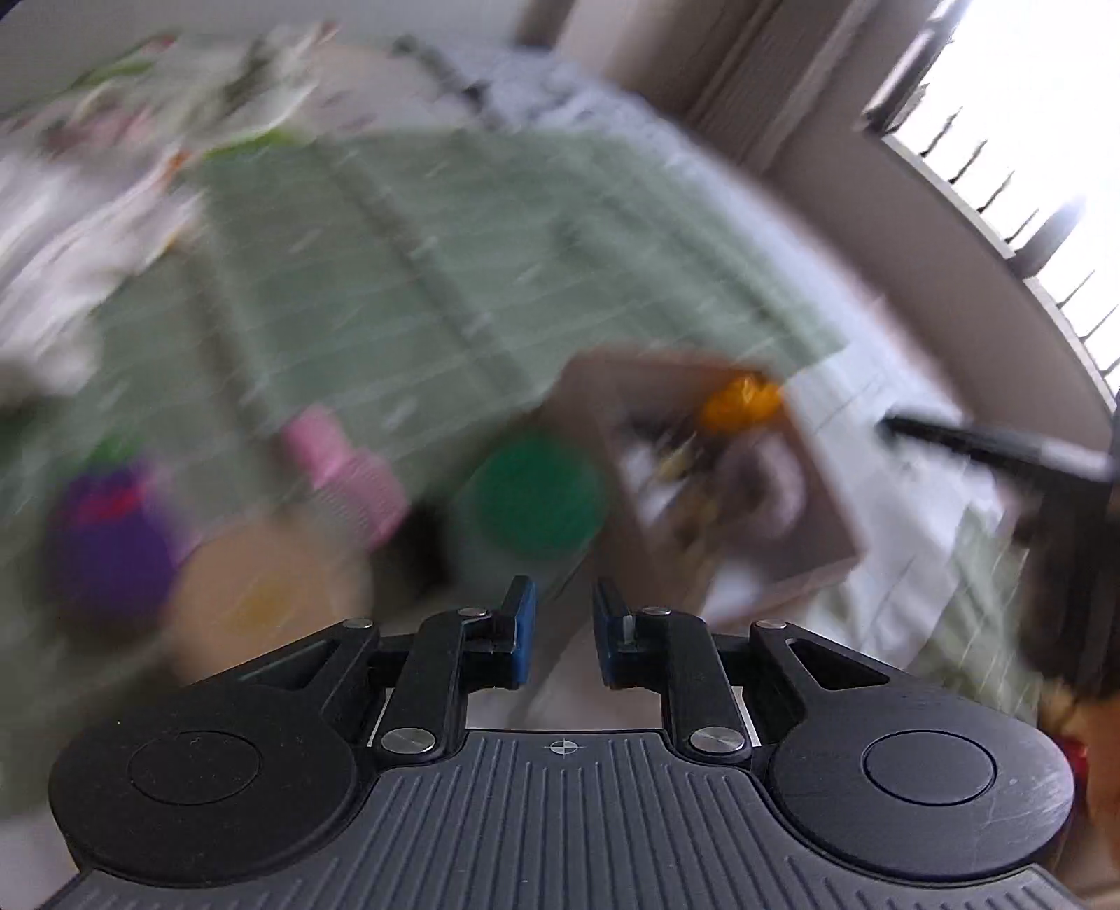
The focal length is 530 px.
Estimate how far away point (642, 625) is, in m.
0.104
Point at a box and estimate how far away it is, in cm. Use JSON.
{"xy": [827, 531], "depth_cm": 38.3}
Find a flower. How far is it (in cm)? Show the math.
Location: (741, 406)
Edge pixels: (723, 388), (754, 425)
Size in pixels = √((754 − 723)² + (425 − 388)²) = 48 px
Physical size ≈ 4.1 cm
Depth = focal length × physical size ÷ size in pixels = 530 × 4.1 ÷ 48 = 45.3 cm
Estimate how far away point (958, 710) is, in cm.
5.5
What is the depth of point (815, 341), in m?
0.659
